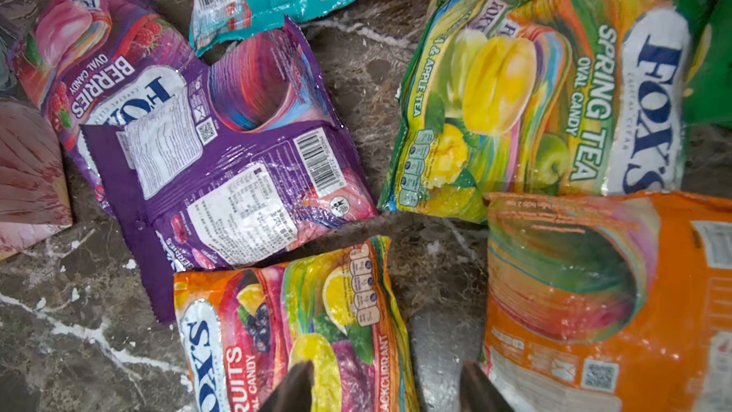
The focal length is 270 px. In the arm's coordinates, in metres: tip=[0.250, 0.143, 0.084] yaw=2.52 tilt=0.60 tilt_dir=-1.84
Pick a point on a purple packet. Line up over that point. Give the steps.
Purple packet: pixel (233, 184)
Where the gripper would land: (410, 320)
Offset right in the picture ≈ -0.099 m
Offset up in the picture ≈ 0.078 m
Picture right, in the arm's axes = (cos(yaw), sin(yaw)) = (cos(2.52), sin(2.52)) = (-0.813, 0.582)
Picture up, in the arm's axes = (-sin(yaw), cos(yaw)) = (-0.582, -0.813)
Move = offset right · picture right + offset up · picture up = -0.099 · (-0.813, 0.582) + 0.078 · (-0.582, -0.813) = (0.035, -0.121) m
Goal = tip + move = (0.250, 0.143) + (0.035, -0.121) = (0.285, 0.022) m
Length of the move = √(0.035² + (-0.121)²) = 0.126 m
Lined up to begin with (within 0.02 m)? 0.126 ≥ 0.02, so no
